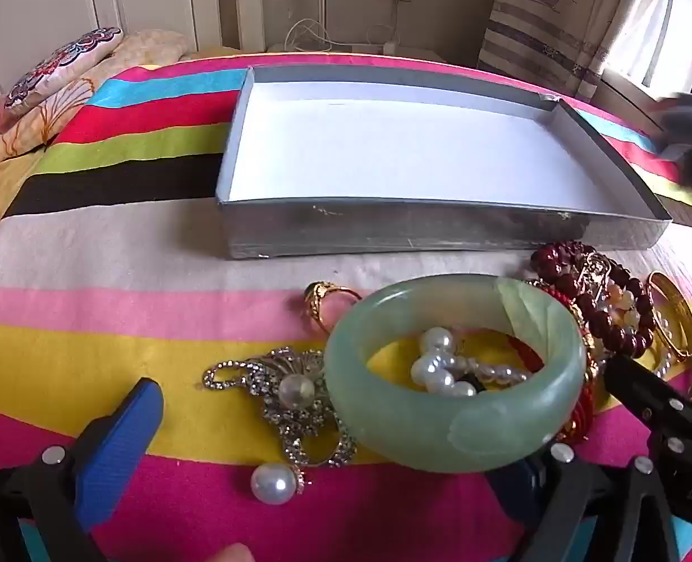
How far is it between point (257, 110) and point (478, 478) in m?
0.246

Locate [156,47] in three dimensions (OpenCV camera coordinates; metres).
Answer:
(-0.463, -0.606, 0.639)

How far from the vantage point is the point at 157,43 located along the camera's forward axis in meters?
0.649

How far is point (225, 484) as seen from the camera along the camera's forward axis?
0.091 metres

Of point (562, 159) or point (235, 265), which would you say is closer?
point (235, 265)

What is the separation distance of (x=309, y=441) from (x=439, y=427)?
5.0 centimetres

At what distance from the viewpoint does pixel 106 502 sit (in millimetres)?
56

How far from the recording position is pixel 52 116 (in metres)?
0.481

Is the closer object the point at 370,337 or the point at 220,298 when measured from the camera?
the point at 370,337

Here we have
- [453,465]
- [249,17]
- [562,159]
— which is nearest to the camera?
[453,465]

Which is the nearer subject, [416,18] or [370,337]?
[370,337]

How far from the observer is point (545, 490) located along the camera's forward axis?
0.061m

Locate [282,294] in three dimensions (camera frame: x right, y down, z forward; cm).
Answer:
(-2.5, 0.5, 13.6)

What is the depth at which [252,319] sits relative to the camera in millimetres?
128

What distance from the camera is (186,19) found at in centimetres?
70.2

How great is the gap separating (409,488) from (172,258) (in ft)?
0.440

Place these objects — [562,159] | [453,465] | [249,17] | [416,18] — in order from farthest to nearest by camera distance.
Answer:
[416,18], [249,17], [562,159], [453,465]

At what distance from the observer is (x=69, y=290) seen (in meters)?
0.126

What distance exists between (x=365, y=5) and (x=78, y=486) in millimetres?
1117

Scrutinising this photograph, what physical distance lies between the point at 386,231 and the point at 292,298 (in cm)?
4.7

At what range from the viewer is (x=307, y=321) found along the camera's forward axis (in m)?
0.130

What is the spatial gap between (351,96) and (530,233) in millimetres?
172

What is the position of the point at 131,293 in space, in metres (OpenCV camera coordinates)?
(-0.092, 0.005, 0.129)
